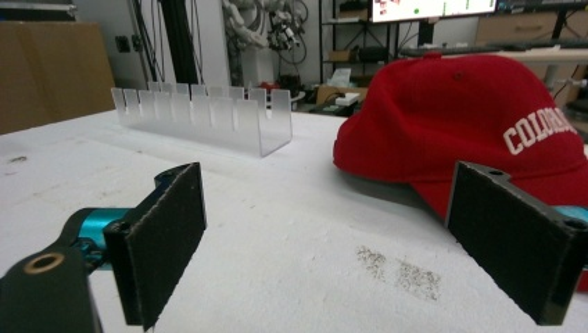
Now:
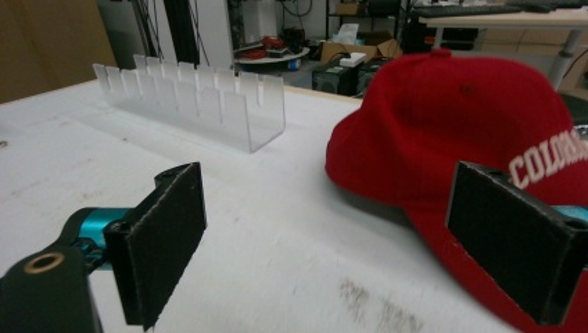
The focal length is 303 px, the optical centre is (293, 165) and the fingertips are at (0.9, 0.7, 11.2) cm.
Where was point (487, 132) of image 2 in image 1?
[480, 110]
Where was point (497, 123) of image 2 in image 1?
[488, 101]
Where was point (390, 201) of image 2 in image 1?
[398, 178]
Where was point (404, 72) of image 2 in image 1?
[401, 71]
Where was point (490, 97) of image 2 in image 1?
[480, 80]
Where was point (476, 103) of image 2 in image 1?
[468, 86]
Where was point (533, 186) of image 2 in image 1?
[527, 150]
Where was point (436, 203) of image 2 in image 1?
[441, 175]
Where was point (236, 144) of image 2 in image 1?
[247, 151]
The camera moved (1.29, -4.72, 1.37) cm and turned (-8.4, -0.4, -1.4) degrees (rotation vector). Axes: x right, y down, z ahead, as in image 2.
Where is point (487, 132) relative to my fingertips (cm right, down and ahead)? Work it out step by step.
Same point in image 1: (480, 110)
Lens distortion: small
Corrected for the turn = (480, 110) rotated by (8.4, 0.4, 1.4) degrees = (492, 67)
Shift in y = 67 - 132 = -65 px
Pixels from centre = 67 - 165 = -98 px
Depth = (focal length × move down - pixels from centre × move ahead) / shift = (303 × (-4.72) - (-98) × 1.37) / (-65) = (-1430.16 - (-134.26)) / (-65) = -1295.9 / (-65) = 19.9 cm
Right of the camera = (x - centre x) × depth / focal length = (487 - 293) × 19.9 / 303 = 12.7 cm
Down from the camera = (y - centre y) × depth / focal length = (132 - 165) × 19.9 / 303 = -2.2 cm
From the fingertips = (right, down, depth) - fingertips = (12.7, -2.2, 19.9) - (0.9, 0.7, 11.2) = (11.8, -2.9, 8.7) cm
If I closed now, would that point be between the fingertips? no
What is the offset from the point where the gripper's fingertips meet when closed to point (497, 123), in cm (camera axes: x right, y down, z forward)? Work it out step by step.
Same point in image 1: (488, 101)
Lens distortion: small
Corrected for the turn = (488, 101) rotated by (8.4, 0.4, 1.4) degrees = (501, 57)
Shift in y = 57 - 123 = -66 px
Pixels from centre = 57 - 165 = -108 px
Depth = (focal length × move down - pixels from centre × move ahead) / shift = (303 × (-4.72) - (-108) × 1.37) / (-66) = (-1430.16 - (-147.96)) / (-66) = -1282.2 / (-66) = 19.4 cm
Right of the camera ≈ 13.2 cm
Down from the camera ≈ -2.8 cm
From the fingertips = (right, down, depth) - fingertips = (13.2, -2.8, 19.4) - (0.9, 0.7, 11.2) = (12.3, -3.5, 8.2) cm
If I closed now, would that point be between the fingertips? no
